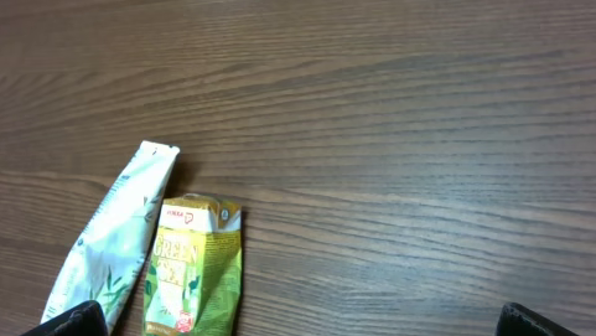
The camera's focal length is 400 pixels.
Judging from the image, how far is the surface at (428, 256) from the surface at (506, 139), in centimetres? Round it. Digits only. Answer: 10
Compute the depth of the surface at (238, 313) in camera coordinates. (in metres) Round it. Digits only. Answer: 0.32
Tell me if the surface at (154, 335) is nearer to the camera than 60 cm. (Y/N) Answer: Y
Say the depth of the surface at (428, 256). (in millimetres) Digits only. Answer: 291
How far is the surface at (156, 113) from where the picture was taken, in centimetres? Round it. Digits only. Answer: 41
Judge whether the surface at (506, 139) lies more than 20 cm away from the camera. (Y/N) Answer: Y
